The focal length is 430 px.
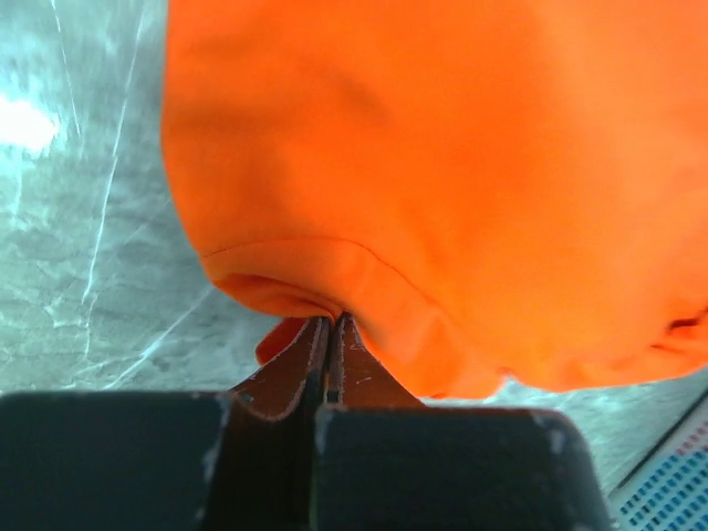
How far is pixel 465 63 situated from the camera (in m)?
0.16

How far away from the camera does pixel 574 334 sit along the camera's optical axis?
0.24 meters

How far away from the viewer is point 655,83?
0.19 meters

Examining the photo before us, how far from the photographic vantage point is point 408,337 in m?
0.19

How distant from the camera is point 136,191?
139mm

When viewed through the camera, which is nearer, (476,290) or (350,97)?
(350,97)

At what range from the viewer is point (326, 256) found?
6.41 inches

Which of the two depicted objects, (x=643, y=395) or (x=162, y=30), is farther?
(x=643, y=395)

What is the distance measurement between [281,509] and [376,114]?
130mm

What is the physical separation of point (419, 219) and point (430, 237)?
10mm

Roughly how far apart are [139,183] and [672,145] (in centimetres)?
23.6

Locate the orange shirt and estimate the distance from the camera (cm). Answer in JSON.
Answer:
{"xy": [443, 166], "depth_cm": 17.3}

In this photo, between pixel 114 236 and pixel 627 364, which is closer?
pixel 114 236

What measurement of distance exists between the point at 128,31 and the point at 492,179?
139 millimetres

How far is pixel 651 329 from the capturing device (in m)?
0.28

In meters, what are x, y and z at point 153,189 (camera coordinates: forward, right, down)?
(0.141, -0.065, -0.026)

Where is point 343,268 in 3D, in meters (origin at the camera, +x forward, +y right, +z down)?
(0.166, -0.003, 0.000)

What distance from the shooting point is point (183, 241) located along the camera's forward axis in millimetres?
153
